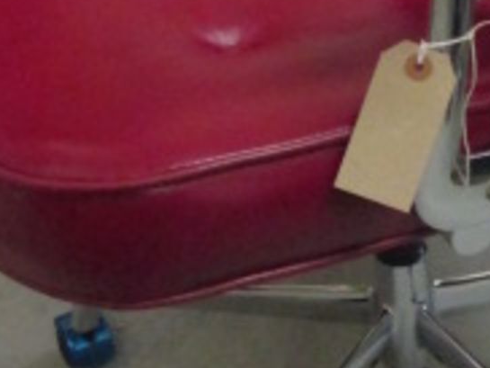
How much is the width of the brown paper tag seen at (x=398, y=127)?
47 millimeters
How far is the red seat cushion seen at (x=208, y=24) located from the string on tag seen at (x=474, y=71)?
184 millimeters
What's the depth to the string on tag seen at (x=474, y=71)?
1112 millimeters
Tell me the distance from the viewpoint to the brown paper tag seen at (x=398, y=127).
1051 millimeters
